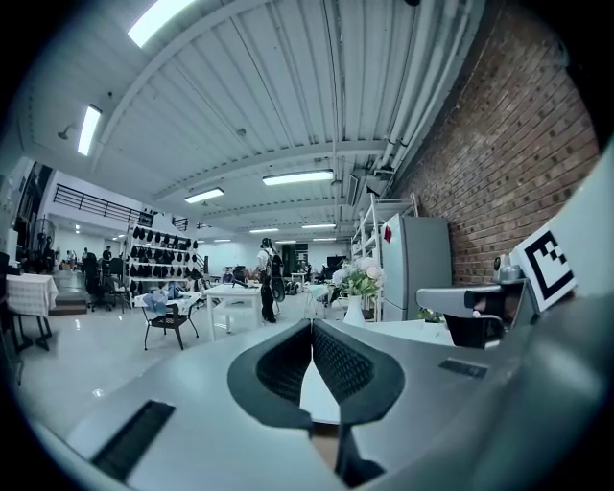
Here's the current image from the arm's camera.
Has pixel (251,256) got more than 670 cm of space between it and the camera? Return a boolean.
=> false
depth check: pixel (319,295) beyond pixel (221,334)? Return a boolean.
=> true
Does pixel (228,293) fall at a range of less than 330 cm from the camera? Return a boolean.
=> true
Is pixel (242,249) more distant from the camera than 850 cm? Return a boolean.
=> false
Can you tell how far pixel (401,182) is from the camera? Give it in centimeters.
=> 203 cm
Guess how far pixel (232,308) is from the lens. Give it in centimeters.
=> 147 cm
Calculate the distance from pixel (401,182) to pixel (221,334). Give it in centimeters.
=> 369 cm
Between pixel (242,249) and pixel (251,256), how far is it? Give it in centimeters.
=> 38 cm
